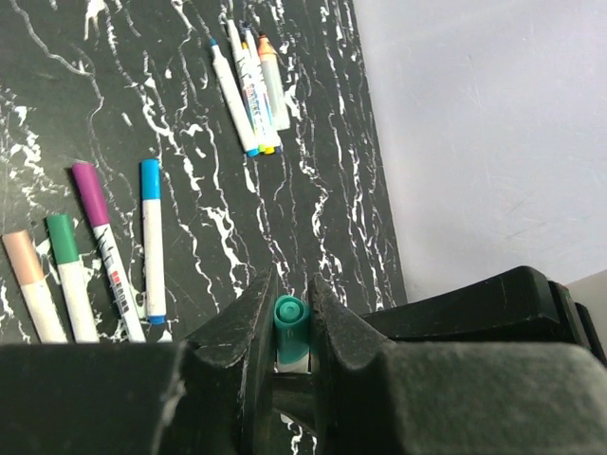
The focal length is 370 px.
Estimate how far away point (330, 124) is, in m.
0.511
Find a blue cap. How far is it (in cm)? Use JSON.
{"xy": [150, 166], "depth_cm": 27.6}
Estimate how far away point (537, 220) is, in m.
0.589
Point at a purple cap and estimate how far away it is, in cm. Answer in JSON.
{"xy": [85, 174], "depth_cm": 23.6}
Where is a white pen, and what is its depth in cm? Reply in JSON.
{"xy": [230, 90], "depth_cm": 34.8}
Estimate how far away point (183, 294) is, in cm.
30.3
